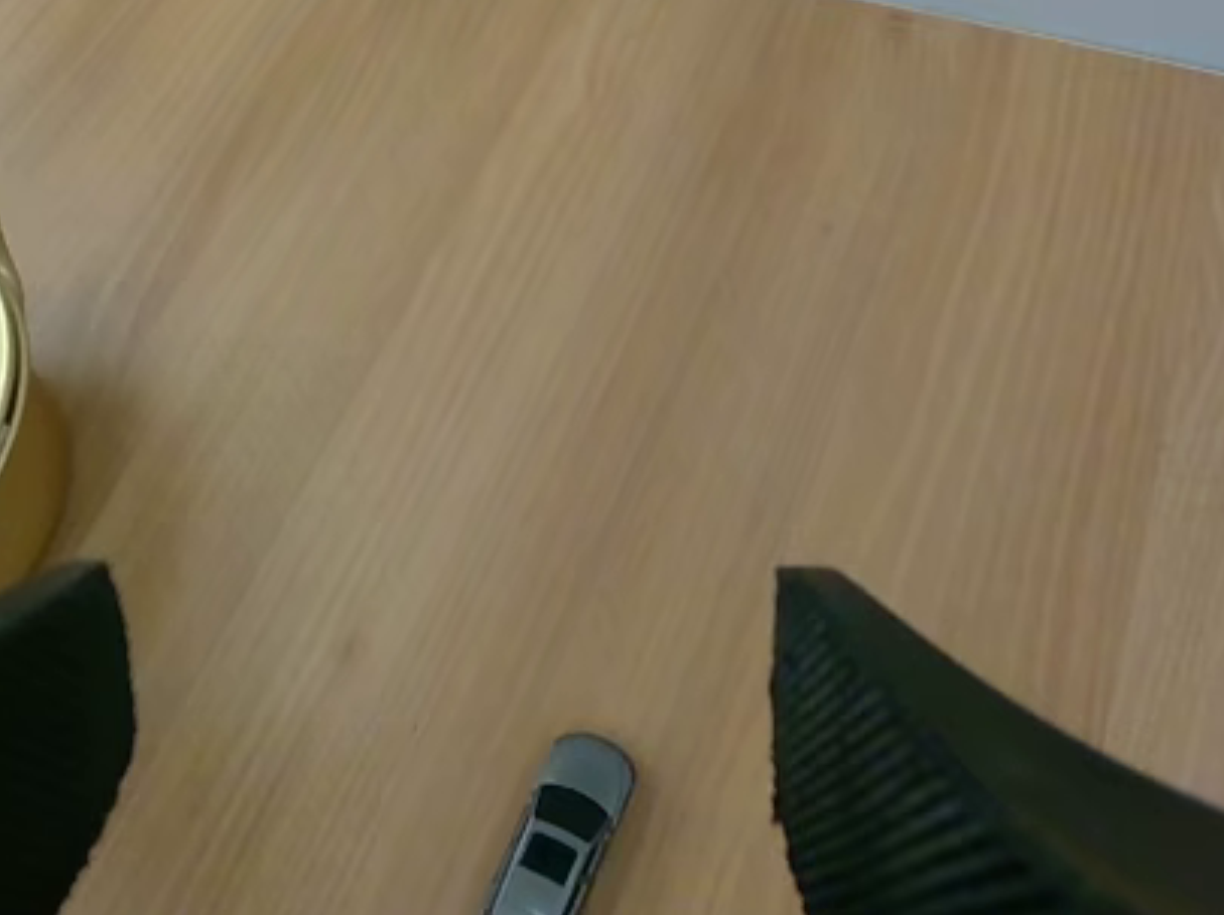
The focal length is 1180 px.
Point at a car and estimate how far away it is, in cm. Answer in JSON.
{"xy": [584, 786], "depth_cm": 33.7}
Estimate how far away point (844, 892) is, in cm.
9.2
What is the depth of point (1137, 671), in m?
0.35
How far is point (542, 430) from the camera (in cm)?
41.3
